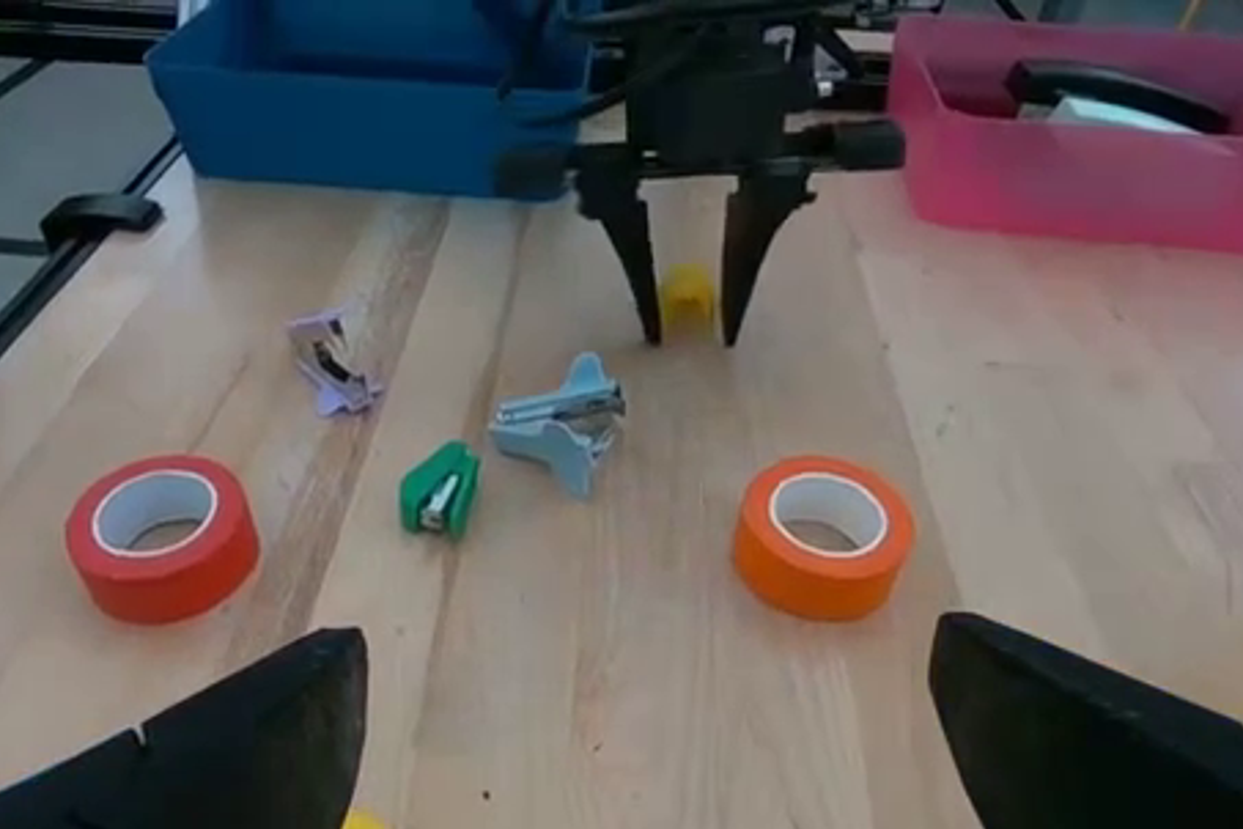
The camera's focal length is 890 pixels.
Operator: Seen from the camera, is the motion right or left when the hand shifts sideways from where the orange tape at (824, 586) is to where the light blue staple remover is?
Robot: Left
Operator: If the picture stays fixed, which way must the frame move to put the orange tape in the centre, right or left?
Robot: Right
